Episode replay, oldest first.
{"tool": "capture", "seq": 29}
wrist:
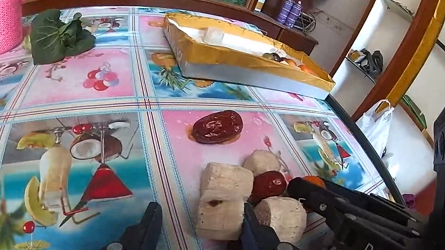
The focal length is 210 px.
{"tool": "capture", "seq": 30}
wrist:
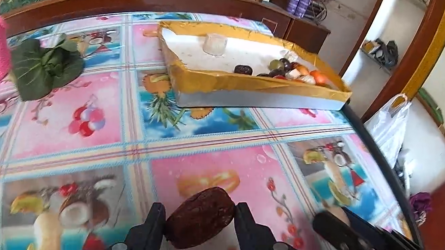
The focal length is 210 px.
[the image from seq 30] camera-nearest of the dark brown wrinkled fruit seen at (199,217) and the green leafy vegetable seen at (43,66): The dark brown wrinkled fruit.
